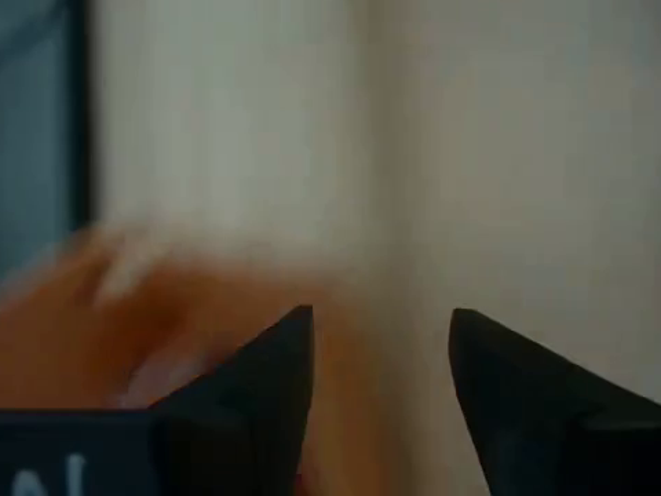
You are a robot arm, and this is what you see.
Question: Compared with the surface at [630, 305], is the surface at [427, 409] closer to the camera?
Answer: No.

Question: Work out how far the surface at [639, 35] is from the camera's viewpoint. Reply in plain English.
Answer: The z-distance from the camera to the surface at [639, 35] is 0.177 m.

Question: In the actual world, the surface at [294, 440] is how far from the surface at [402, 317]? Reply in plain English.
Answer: The straight-line distance between the surface at [294, 440] and the surface at [402, 317] is 0.154 m.

